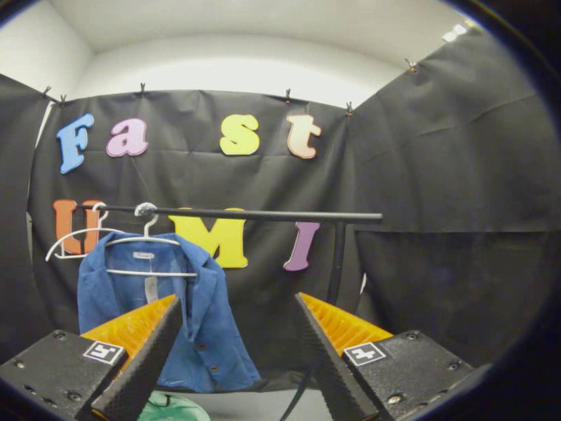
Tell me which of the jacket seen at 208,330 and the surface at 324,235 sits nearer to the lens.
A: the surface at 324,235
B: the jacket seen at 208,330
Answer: B
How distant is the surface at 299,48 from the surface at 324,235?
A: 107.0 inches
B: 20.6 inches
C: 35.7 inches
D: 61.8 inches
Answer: D
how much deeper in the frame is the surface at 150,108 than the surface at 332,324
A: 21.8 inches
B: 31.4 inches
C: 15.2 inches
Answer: B
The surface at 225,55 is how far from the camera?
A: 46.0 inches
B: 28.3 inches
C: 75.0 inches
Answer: A
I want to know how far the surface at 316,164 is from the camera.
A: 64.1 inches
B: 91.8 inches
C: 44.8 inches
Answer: C
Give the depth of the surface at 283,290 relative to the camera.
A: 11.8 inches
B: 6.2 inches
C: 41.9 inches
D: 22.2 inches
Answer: C
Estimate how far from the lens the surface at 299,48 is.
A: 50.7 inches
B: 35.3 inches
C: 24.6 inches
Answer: A
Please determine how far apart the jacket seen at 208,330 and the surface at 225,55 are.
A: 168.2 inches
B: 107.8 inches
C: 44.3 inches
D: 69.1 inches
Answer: D
